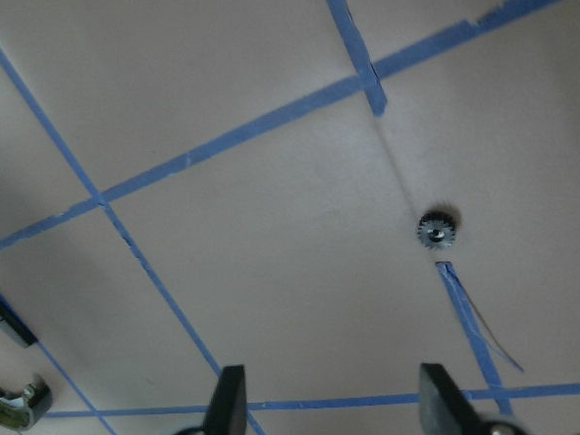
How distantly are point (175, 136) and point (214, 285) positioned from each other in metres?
0.127

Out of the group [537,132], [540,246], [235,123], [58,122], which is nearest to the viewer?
[537,132]

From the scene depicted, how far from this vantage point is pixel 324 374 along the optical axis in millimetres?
381

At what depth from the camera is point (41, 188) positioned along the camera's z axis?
1.298 ft

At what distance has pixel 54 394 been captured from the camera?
59.1cm

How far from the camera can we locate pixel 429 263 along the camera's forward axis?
292 millimetres

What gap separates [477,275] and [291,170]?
0.440ft

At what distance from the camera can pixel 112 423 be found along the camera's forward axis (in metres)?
0.572

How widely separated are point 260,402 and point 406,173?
0.279 m

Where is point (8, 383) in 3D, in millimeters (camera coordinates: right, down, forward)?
(-388, 229, 629)

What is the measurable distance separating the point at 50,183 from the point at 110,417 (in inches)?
13.03

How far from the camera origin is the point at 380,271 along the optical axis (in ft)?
1.013

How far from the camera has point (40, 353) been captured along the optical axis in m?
0.550

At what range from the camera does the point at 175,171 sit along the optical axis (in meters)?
0.331

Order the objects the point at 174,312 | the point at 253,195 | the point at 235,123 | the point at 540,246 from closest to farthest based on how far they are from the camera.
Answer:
the point at 540,246, the point at 235,123, the point at 253,195, the point at 174,312

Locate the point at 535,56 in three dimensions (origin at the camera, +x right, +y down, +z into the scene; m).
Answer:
(0.116, -0.076, 0.215)

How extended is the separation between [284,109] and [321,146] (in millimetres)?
32

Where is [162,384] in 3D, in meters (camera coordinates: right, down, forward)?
(-0.135, 0.176, 0.482)

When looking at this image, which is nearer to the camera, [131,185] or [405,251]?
[405,251]

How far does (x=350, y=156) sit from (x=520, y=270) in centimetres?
12.3

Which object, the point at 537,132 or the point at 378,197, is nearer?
the point at 537,132

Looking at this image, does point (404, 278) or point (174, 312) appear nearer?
point (404, 278)

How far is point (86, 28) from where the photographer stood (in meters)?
0.299
